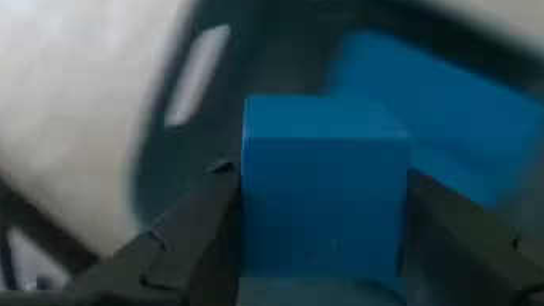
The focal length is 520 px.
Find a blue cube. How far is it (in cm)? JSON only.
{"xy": [323, 185], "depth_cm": 8.9}
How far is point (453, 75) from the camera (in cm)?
14.3
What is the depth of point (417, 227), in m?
0.087
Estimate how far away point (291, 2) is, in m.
0.161
